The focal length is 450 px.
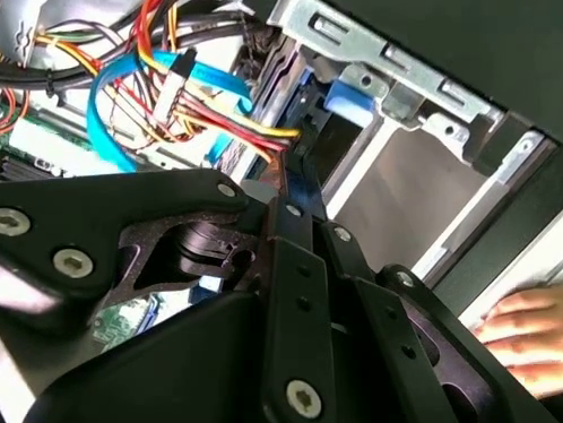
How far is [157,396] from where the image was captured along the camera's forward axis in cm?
6.2

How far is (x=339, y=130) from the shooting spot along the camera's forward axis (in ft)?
0.538

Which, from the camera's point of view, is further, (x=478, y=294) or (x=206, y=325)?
(x=478, y=294)

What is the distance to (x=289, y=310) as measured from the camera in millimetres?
81

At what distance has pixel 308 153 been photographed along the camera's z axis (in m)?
0.162

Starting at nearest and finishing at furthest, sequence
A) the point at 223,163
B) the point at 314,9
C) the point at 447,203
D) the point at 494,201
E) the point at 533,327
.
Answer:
the point at 314,9
the point at 494,201
the point at 447,203
the point at 223,163
the point at 533,327

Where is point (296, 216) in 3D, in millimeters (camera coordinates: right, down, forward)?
(4, 1, 125)

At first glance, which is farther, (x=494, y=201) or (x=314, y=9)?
(x=494, y=201)

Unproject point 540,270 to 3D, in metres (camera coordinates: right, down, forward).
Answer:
(0.226, 0.052, 0.398)

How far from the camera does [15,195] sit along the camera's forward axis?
0.074 meters

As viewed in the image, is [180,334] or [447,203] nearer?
[180,334]

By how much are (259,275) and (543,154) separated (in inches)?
4.50

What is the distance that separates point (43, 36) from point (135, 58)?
0.111 meters

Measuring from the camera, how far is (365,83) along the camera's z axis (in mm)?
152

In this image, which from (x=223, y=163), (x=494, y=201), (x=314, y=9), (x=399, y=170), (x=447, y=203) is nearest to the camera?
(x=314, y=9)

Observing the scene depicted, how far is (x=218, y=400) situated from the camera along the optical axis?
0.067 m

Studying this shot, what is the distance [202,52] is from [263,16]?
17.2cm

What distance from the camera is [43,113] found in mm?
299

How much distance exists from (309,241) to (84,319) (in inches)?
2.45

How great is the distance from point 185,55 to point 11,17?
145 millimetres

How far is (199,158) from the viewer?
32.1 cm

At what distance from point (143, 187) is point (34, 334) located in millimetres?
38

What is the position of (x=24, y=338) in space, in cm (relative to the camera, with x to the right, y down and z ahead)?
(-3.9, 1.9, 6.6)
